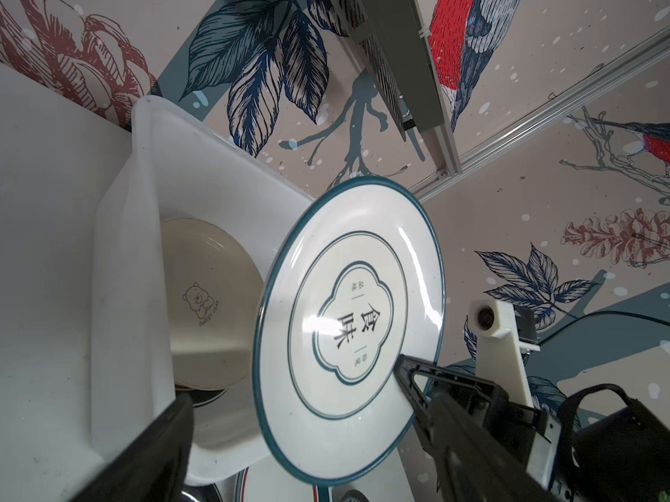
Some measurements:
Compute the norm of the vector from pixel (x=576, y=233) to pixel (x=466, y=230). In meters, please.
0.212 meters

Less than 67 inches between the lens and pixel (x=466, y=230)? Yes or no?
yes

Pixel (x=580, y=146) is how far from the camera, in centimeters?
69.8 centimeters

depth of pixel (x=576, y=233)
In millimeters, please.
661 millimeters

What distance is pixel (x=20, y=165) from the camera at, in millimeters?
260 millimeters

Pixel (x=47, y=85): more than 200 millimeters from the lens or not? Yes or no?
yes

